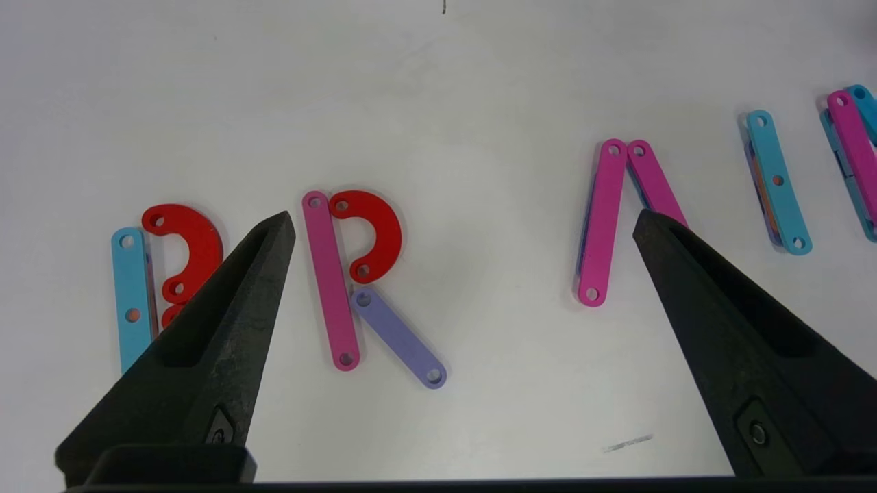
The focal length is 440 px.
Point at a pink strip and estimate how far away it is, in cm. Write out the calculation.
Position in the image: (315, 203)
Endpoints: (312, 191), (348, 369)
Size in pixels = √((348 - 312)² + (369 - 191)²) = 182 px
Physical size ≈ 13.1 cm
Distance = focal length × physical size / size in pixels = 440 × 13.1 / 182 = 31.7 cm
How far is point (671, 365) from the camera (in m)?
0.318
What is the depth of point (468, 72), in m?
0.366
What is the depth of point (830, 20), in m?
0.401
